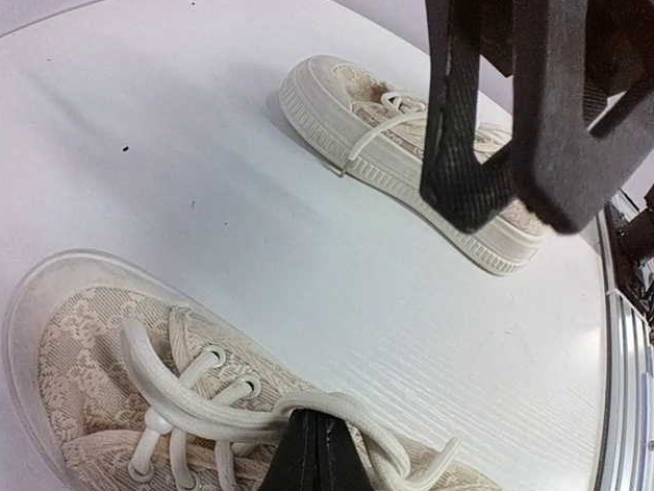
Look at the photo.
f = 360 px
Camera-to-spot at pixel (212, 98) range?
10.3 inches
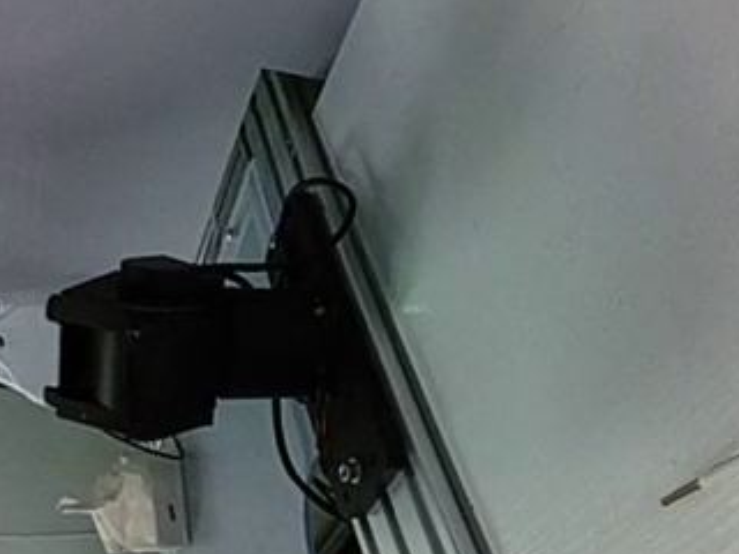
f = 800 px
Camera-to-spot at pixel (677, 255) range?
10.0 inches
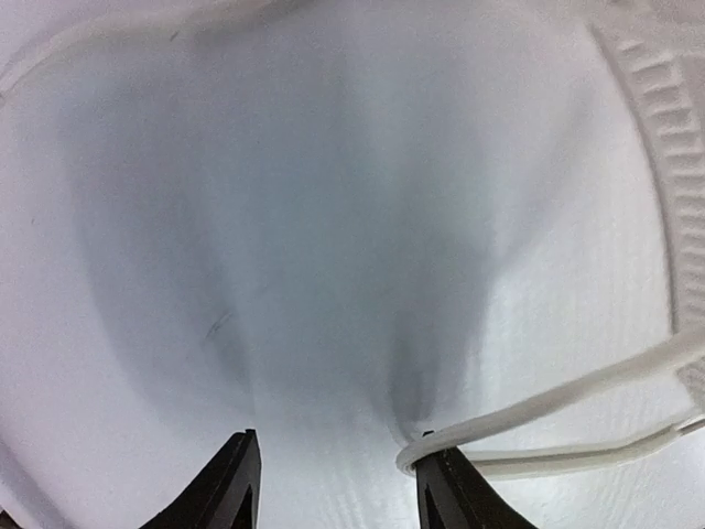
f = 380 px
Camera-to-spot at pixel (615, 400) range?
3.6 inches
